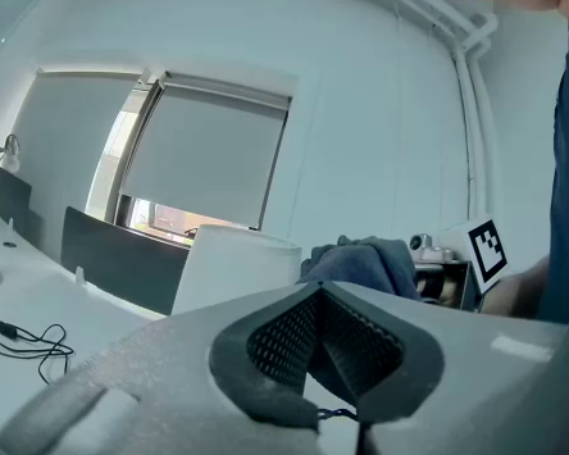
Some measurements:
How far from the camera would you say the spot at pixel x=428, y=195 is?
74.0 cm

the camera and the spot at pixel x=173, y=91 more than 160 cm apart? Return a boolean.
false

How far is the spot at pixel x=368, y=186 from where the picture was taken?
71.9 cm

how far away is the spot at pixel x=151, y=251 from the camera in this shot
61.2 cm

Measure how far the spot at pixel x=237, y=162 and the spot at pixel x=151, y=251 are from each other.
50.1 cm

